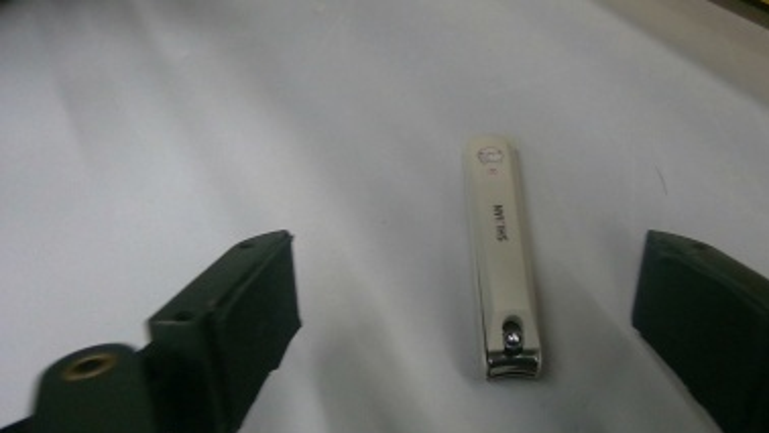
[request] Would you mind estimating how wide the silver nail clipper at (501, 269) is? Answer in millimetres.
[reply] 15 millimetres
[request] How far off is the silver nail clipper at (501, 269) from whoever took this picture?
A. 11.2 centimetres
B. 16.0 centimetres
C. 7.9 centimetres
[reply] A.
